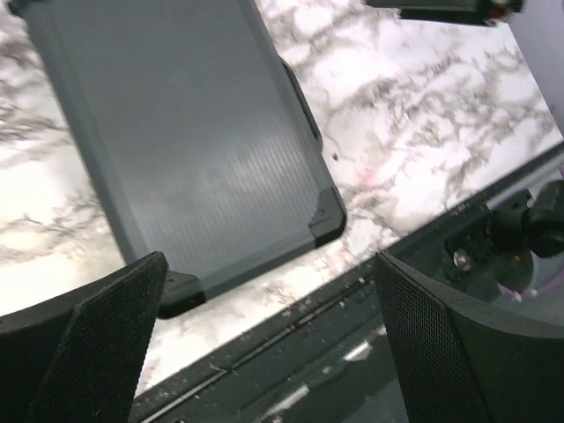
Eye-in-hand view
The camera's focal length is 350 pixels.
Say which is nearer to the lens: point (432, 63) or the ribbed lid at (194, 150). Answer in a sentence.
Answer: Of point (432, 63) and the ribbed lid at (194, 150), the one in front from the camera's view is the ribbed lid at (194, 150).
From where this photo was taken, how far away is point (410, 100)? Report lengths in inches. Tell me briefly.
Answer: Point (410, 100) is at a depth of 20.6 inches.
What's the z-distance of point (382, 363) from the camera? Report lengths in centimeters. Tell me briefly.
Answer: Point (382, 363) has a depth from the camera of 44.0 centimeters.
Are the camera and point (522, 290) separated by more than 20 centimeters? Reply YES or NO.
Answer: YES
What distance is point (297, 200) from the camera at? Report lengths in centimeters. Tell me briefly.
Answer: Point (297, 200) lies at roughly 32.9 centimeters from the camera.
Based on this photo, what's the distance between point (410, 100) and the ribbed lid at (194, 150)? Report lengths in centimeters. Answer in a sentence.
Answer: Taking depth into account, point (410, 100) and the ribbed lid at (194, 150) are 36.5 centimeters apart.
